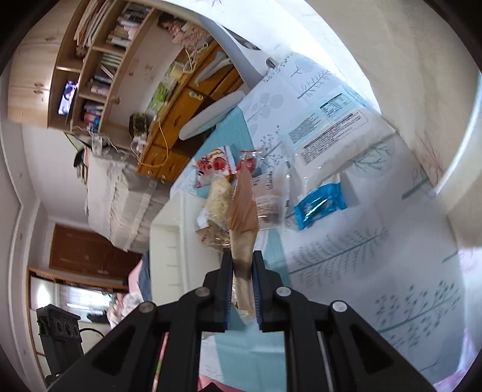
From this photo, how wide is the blue packet near [319, 207] (centimeters)?
3.7 centimetres
Give me the depth of the wooden desk near [180, 114]. I need it in centimeters.
102.1 centimetres
Where along the depth axis is the patterned tablecloth near [376, 271], counting from the camera (centimeters)?
16.3 centimetres
Length of the straight line joining the blue packet near [319, 207] and the long tan wafer pack near [243, 223] (centimeters)?
15.6 centimetres
